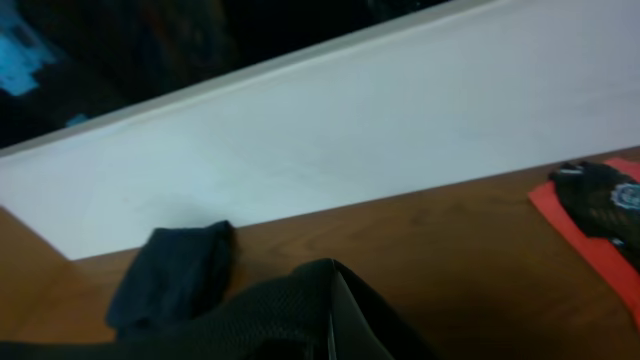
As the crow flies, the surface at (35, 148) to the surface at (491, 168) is 104.7 cm.
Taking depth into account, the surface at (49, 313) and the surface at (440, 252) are 99.7 cm apart.
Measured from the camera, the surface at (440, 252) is 62.3 cm away.
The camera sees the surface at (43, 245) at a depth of 94.4 cm.
